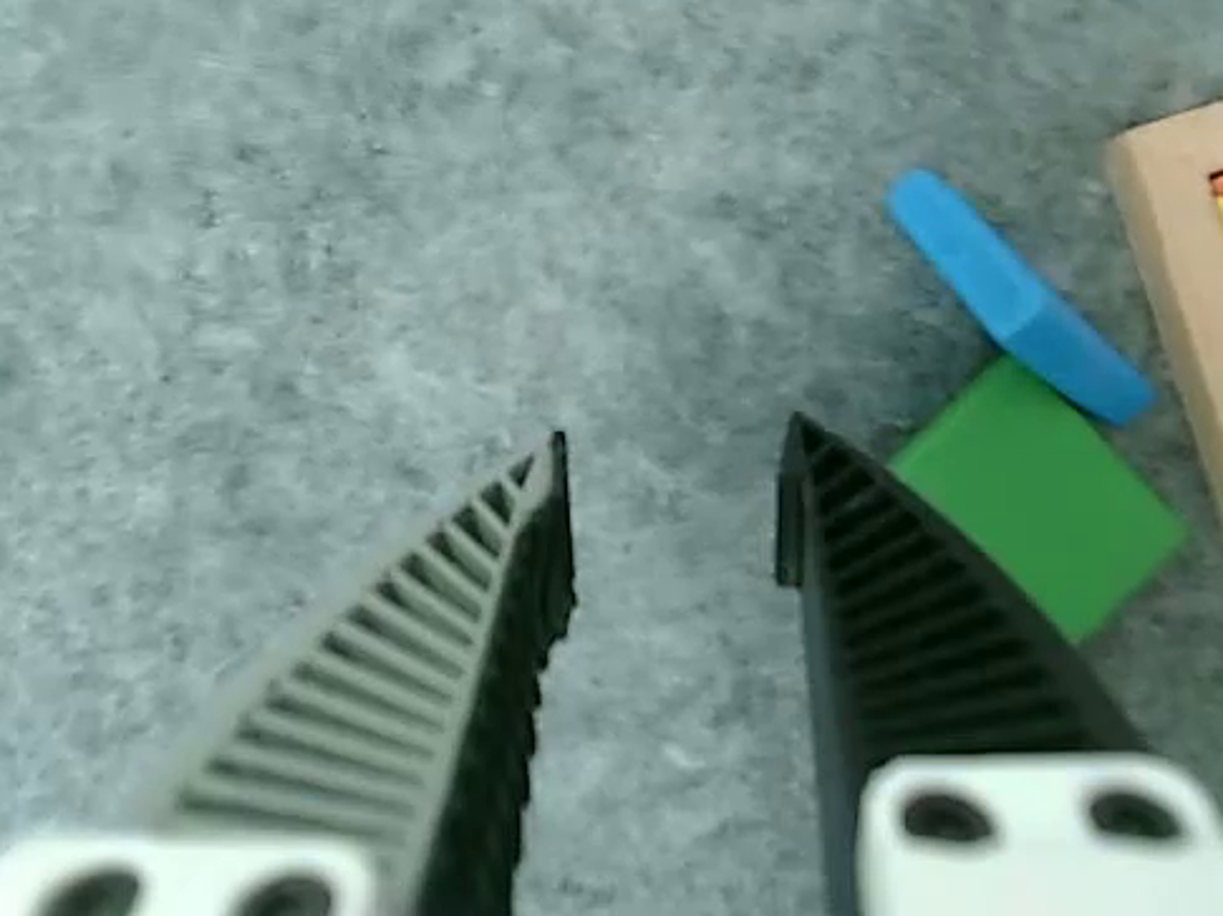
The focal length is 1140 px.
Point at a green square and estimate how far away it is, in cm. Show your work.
Pixel: (1014, 468)
Edges: (951, 407), (1133, 589)
Size in pixels = √((1133 - 951)² + (589 - 407)²) = 257 px
Physical size ≈ 3.5 cm
Distance = focal length × physical size / size in pixels = 1140 × 3.5 / 257 = 15.5 cm
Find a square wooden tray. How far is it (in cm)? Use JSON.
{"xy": [1166, 165], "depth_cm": 16.7}
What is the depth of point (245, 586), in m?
0.167
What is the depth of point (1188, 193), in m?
0.166
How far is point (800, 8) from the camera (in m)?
0.177
